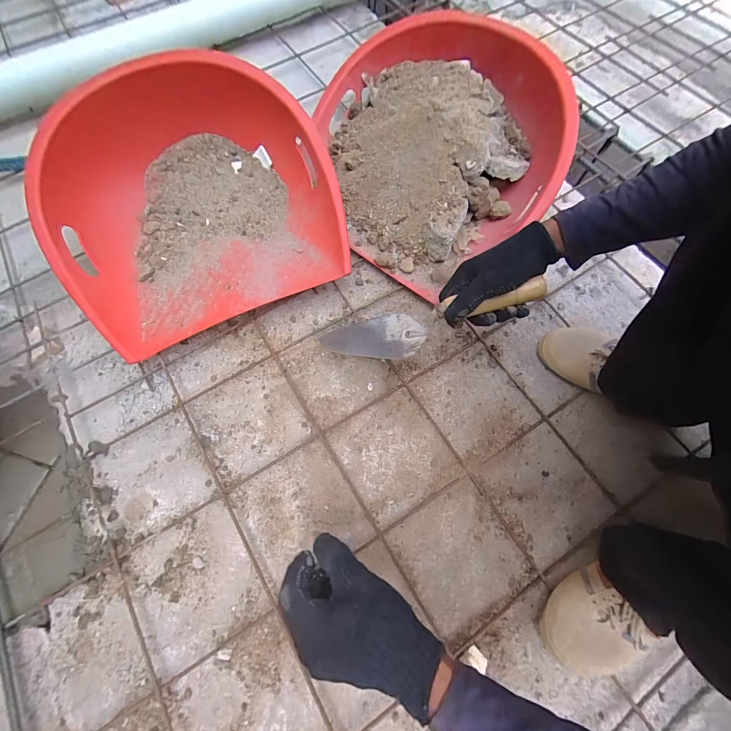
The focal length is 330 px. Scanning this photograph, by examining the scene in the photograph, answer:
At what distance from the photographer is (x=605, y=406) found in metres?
0.521

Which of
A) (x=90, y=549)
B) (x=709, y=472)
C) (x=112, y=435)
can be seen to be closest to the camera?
(x=709, y=472)

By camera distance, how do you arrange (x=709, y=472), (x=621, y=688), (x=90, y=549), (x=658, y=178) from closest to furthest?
1. (x=709, y=472)
2. (x=658, y=178)
3. (x=621, y=688)
4. (x=90, y=549)

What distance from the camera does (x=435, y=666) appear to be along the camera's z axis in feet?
0.764

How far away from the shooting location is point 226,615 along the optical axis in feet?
1.379

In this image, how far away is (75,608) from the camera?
1.410 ft

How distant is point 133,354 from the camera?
502 mm

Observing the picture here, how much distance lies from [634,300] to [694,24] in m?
0.926

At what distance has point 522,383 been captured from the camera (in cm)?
53.0

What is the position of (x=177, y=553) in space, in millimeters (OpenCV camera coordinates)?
(-253, 254, 443)

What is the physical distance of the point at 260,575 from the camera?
0.432m

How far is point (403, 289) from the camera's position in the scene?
57.6 cm

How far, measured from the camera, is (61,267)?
50.4 centimetres

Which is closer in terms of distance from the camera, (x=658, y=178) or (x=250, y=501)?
(x=658, y=178)

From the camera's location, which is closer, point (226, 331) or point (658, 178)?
point (658, 178)

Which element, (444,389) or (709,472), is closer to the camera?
(709,472)

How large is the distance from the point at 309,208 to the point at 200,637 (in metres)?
0.655

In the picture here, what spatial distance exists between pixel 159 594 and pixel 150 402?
0.881ft

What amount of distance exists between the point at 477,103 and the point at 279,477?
2.241 feet

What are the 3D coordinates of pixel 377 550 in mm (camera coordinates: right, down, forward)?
(17, 249, 442)

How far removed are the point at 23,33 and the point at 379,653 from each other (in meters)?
1.765

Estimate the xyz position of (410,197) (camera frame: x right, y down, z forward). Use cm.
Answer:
(7.6, -28.5, 55.7)

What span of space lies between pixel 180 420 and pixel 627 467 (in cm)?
68.1
